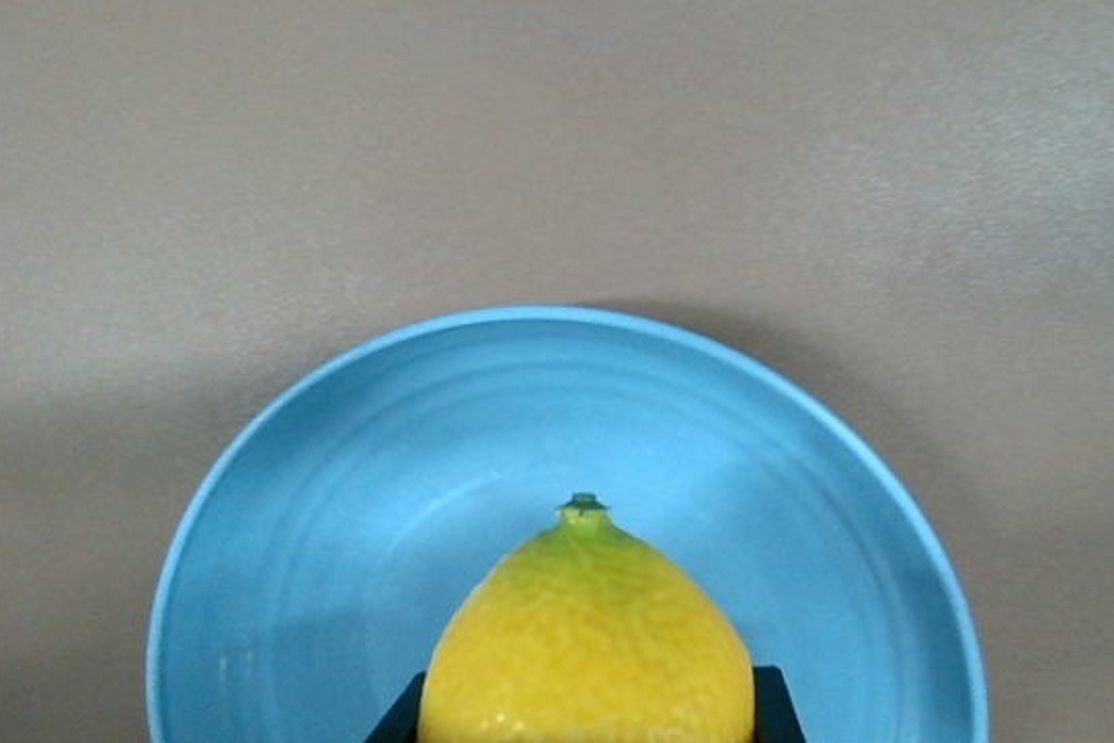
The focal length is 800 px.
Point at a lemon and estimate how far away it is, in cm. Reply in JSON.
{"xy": [587, 725], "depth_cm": 11.0}
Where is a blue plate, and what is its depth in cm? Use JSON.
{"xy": [331, 540], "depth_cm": 19.9}
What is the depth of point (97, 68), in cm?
20.0
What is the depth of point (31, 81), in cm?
20.2
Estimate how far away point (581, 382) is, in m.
0.19
